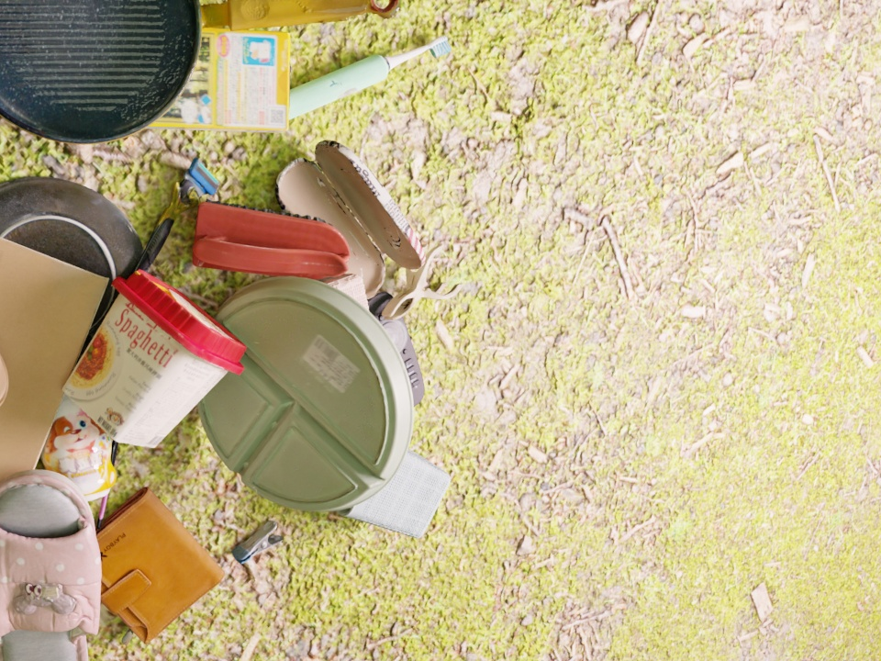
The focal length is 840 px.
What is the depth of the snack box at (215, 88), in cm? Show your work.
Edges: (150, 125), (287, 125)
True size ≈ 12.2 cm
Size in pixels = 287 - 150 = 137 px
Distance from the camera = focal length · true size / size in pixels = 840 · 12.2 / 137 = 74.8 cm
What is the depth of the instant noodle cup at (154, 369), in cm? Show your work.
Edges: (195, 304), (94, 423)
True size ≈ 13.6 cm
Size in pixels = √((195 - 94)² + (423 - 304)²) = 156 px
Distance from the camera = focal length · true size / size in pixels = 840 · 13.6 / 156 = 73.2 cm
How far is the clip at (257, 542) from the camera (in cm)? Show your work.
Edges: (231, 554), (278, 526)
True size ≈ 5.7 cm
Size in pixels = √((278 - 231)² + (554 - 526)²) = 55 px
Distance from the camera = focal length · true size / size in pixels = 840 · 5.7 / 55 = 87.1 cm
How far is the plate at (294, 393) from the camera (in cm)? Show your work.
Edges: (302, 278), (304, 511)
True size ≈ 21.6 cm
Size in pixels = √((304 - 302)² + (511 - 278)²) = 233 px
Distance from the camera = focal length · true size / size in pixels = 840 · 21.6 / 233 = 77.9 cm
